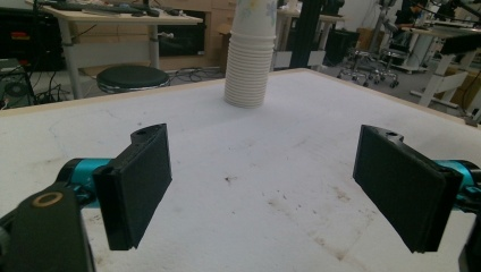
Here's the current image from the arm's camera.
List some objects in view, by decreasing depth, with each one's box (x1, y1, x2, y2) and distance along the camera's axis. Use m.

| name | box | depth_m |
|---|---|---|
| cardboard box | [356, 28, 385, 51] | 3.854 |
| white desk | [395, 22, 467, 74] | 3.676 |
| office chair | [337, 49, 371, 87] | 3.449 |
| office chair | [368, 20, 407, 88] | 3.406 |
| cardboard box | [217, 24, 231, 73] | 2.529 |
| white desk | [273, 9, 345, 71] | 2.299 |
| white desk | [408, 27, 481, 111] | 2.173 |
| cardboard box | [76, 34, 149, 76] | 1.836 |
| cardboard box | [70, 24, 147, 36] | 1.780 |
| white desk | [43, 7, 202, 99] | 1.541 |
| black round stool | [96, 65, 169, 94] | 1.101 |
| stack of paper cups | [225, 0, 277, 108] | 0.368 |
| white desk | [0, 69, 481, 272] | 0.249 |

